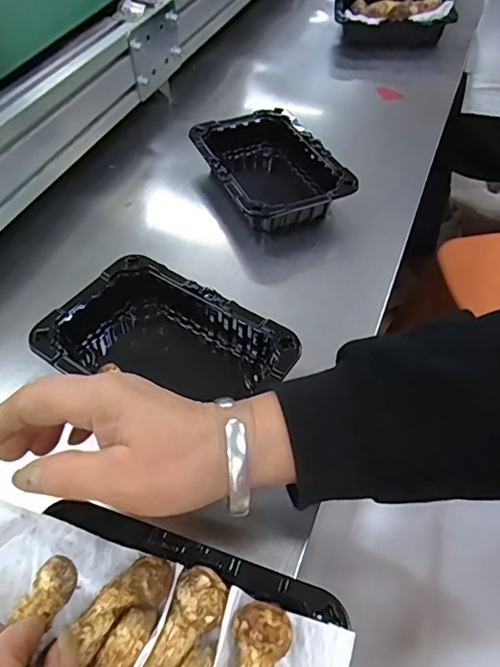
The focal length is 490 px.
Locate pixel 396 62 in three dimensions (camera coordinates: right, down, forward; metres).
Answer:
(0.225, -0.417, 0.758)

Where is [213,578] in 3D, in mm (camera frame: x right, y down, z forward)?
(-20, 133, 268)

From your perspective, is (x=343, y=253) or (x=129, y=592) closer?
(x=129, y=592)

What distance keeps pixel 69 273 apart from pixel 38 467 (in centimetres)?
29.1

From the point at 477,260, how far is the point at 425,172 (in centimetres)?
26.7

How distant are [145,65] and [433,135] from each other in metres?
0.354

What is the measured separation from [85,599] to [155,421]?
12.0cm

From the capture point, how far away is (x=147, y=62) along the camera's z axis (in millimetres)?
591

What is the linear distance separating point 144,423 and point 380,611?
0.755 feet

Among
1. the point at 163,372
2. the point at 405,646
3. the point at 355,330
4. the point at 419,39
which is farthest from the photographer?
the point at 419,39

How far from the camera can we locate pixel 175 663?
0.248m

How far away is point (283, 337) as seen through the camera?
37.9 cm

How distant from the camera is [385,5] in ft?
2.575

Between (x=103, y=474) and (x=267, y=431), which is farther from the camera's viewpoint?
(x=267, y=431)

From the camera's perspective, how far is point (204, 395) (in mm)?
404

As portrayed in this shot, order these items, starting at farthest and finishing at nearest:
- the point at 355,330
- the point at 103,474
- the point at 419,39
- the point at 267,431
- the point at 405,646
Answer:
1. the point at 419,39
2. the point at 355,330
3. the point at 405,646
4. the point at 267,431
5. the point at 103,474

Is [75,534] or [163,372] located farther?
[163,372]

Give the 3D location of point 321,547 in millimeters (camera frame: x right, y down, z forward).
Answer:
(54, 161, 371)

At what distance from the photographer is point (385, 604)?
342mm

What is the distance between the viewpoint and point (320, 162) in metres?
0.539

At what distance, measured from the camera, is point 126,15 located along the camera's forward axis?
572mm

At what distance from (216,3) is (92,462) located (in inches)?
34.28

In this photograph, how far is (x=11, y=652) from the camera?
0.206 metres
